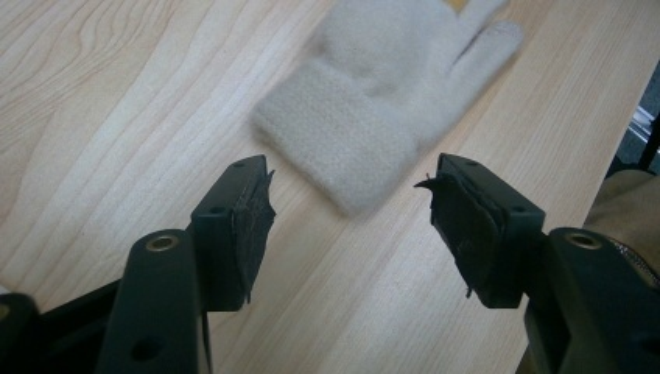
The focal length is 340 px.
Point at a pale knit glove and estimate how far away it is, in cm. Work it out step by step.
Pixel: (368, 105)
Endpoints: (327, 19), (449, 128)
Span in the image = √((449 − 327)² + (128 − 19)²) = 164 px
Actual span ≈ 8.7 cm
Depth = focal length × actual span ÷ span in the image = 340 × 8.7 ÷ 164 = 18.0 cm
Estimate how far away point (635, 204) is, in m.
0.220
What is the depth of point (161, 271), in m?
0.065
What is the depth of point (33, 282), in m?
0.141
